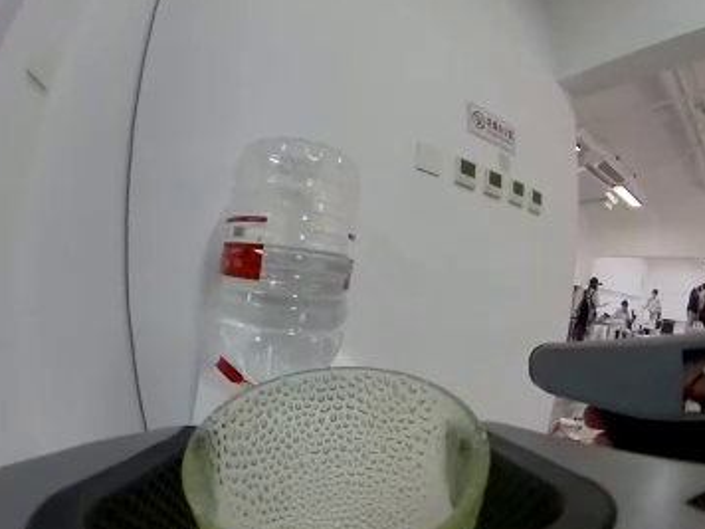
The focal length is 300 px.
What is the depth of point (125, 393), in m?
0.577
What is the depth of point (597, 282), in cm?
481.1
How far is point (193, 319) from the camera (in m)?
0.635
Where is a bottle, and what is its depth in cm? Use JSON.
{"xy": [280, 306], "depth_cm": 47.2}
